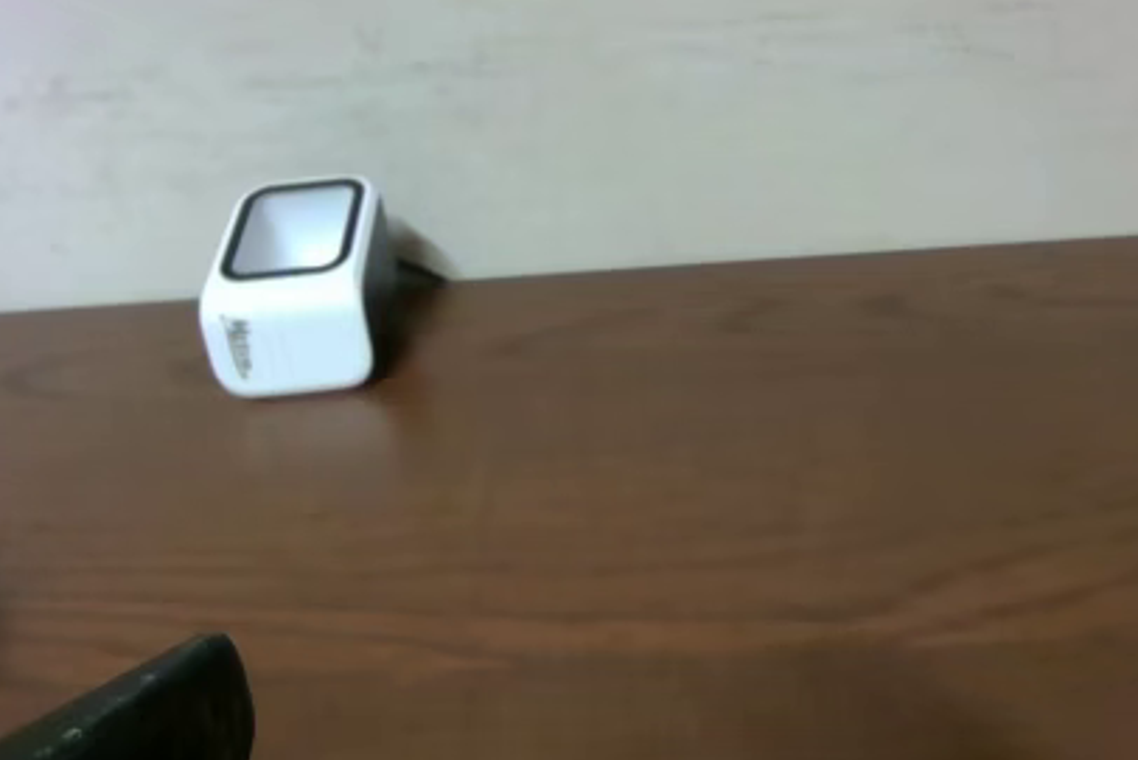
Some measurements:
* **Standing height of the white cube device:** 85 mm.
